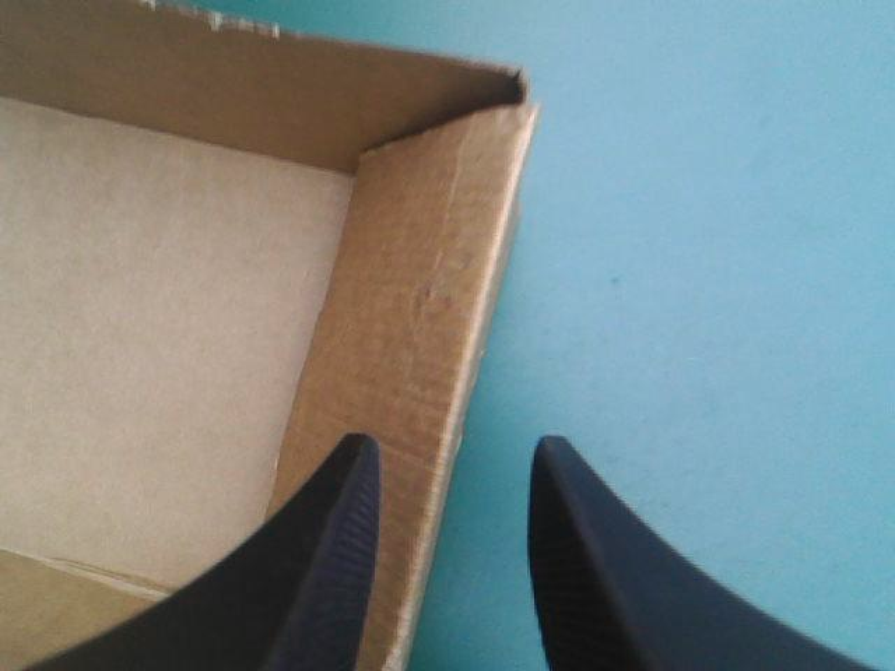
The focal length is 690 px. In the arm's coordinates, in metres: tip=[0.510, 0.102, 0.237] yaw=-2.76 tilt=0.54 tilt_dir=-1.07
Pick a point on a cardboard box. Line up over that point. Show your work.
Cardboard box: at (253, 213)
Spot straight below the gripper: (472, 450)
Error right in the image ≈ -0.089 m
Error up in the image ≈ 0.092 m
Image right, in the arm's axes = (cos(yaw), sin(yaw)) = (cos(-2.76), sin(-2.76)) = (-0.928, -0.372)
Image up, in the arm's axes = (-sin(yaw), cos(yaw)) = (0.372, -0.928)
Move = error right * image right + error up * image up = -0.089 * (-0.928, -0.372) + 0.092 * (0.372, -0.928) = (0.117, -0.052) m
New position = tip + move = (0.510, 0.102) + (0.117, -0.052) = (0.627, 0.050) m
Distance to move = sqrt(0.117^2 + (-0.052)^2) = 0.128 m
Lined up to begin with (within 0.02 m)? 0.128 >= 0.02, so no
